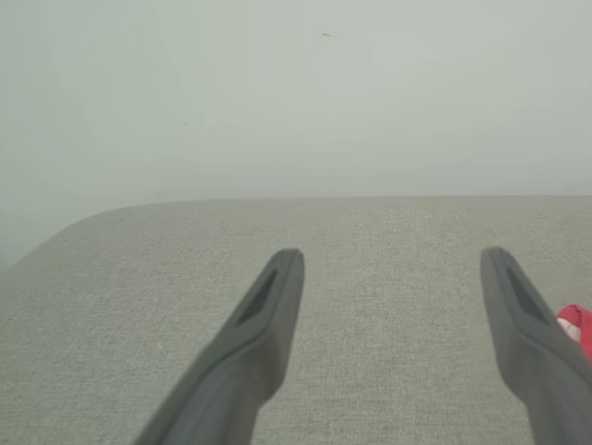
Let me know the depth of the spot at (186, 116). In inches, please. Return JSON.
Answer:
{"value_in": 27.6}
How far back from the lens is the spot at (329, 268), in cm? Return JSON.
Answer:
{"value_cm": 37.4}
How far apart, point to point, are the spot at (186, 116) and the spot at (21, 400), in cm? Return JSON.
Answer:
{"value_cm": 47.2}
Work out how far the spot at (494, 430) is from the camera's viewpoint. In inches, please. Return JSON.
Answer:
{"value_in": 8.7}
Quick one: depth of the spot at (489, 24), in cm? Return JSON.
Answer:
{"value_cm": 55.6}
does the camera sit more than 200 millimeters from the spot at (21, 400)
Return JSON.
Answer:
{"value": true}
